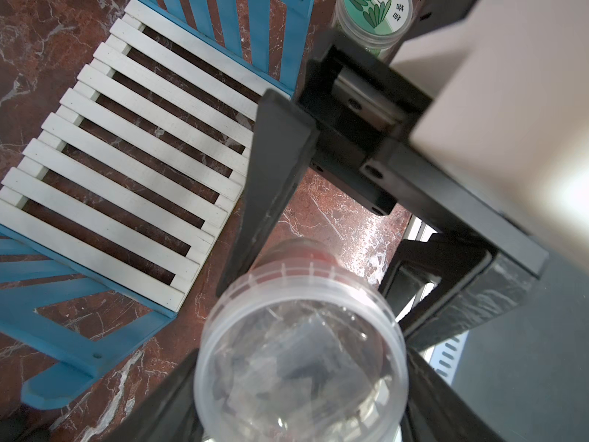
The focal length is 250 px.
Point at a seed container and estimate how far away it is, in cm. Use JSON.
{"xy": [302, 367], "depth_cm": 8.3}
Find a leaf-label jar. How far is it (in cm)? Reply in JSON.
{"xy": [372, 19], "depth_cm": 26.2}
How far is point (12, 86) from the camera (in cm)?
27.8
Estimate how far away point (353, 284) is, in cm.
7.8
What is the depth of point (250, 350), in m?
0.080
